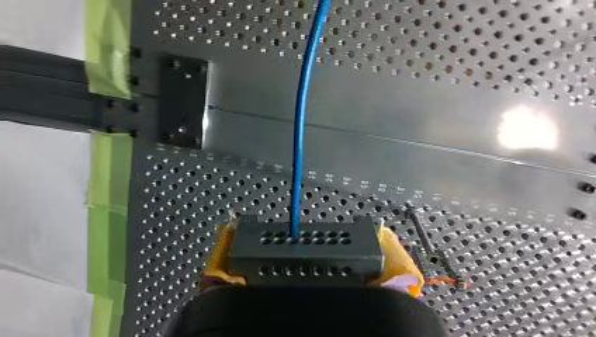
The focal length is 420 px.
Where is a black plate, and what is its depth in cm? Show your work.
Location: (184, 101)
Opposite edges: (179, 146), (184, 56)
Size in pixels = sqrt((184 - 179)^2 + (146 - 56)^2) = 90 px
True size ≈ 9.9 cm
Distance from the camera = focal length * true size / size in pixels = 420 * 9.9 / 90 = 46.2 cm
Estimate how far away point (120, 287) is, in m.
0.543
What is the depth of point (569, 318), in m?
0.479
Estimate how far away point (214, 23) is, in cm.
45.1
